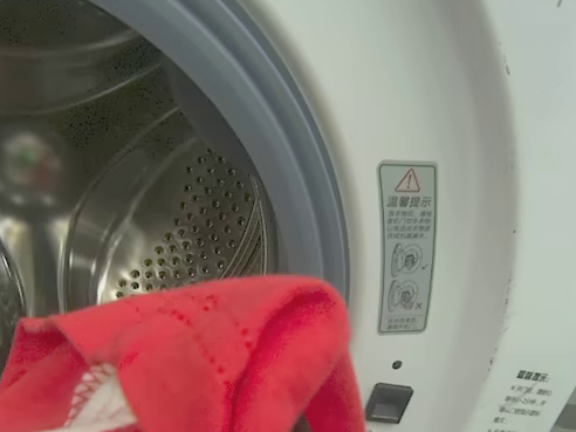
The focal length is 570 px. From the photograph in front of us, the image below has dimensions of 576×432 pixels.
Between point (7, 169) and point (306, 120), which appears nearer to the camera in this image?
point (306, 120)

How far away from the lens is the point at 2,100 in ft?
1.734

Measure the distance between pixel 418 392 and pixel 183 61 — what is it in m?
0.201

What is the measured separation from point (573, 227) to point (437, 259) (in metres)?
0.061

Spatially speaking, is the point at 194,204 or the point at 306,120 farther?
the point at 194,204

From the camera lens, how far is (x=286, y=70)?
23.2 cm

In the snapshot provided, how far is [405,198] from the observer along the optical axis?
26.2cm

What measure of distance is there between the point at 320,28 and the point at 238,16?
0.031m

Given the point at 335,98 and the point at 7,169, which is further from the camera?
the point at 7,169

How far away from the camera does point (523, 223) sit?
0.863 ft

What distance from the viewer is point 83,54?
1.716 feet

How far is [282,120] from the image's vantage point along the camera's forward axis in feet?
0.763

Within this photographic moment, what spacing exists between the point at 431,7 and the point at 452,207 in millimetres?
84

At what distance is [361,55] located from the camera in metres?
0.237

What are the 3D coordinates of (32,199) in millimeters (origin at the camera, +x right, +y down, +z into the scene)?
(-254, -17, 564)

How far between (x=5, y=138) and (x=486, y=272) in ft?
1.514

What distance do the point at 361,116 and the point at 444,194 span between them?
0.055 m

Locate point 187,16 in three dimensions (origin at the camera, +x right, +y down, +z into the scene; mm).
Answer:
(-35, -68, 211)

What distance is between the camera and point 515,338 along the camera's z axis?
0.283m

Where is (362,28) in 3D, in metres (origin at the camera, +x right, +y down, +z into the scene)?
(0.028, -0.069, 0.233)

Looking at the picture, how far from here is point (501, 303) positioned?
276 mm
